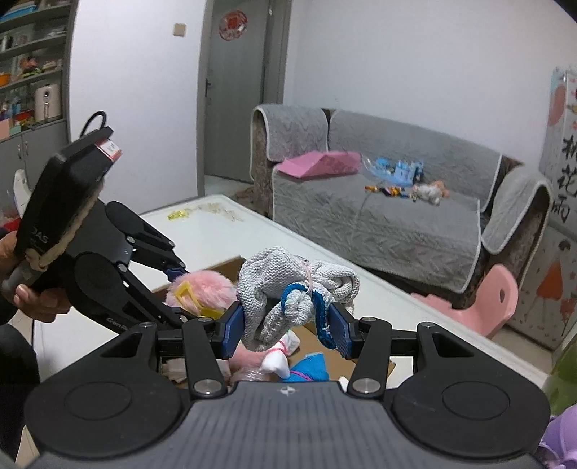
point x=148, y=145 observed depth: 141.0 centimeters
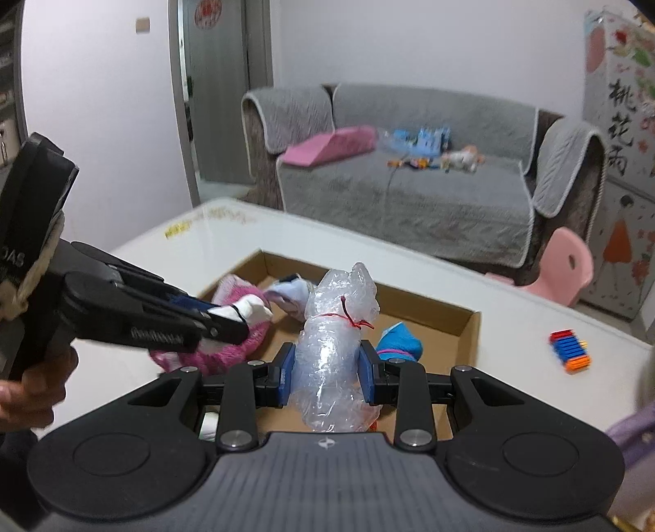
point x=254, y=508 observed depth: 3.7 centimeters
